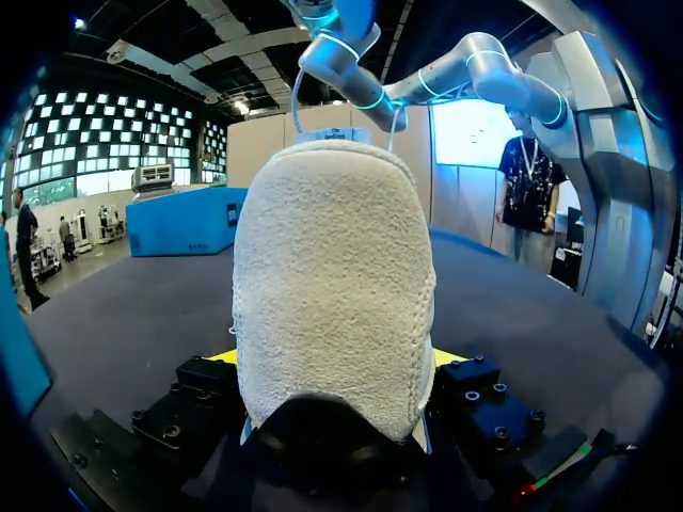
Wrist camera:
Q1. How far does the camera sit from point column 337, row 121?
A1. 2.07 m

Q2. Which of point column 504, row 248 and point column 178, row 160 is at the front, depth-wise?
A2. Point column 504, row 248

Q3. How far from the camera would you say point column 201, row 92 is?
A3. 4.12 m

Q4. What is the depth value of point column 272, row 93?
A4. 4.92 m

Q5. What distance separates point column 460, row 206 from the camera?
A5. 2.07 m

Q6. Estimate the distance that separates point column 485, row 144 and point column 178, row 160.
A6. 7.04 m

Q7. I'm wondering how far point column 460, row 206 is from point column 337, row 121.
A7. 1.58 m

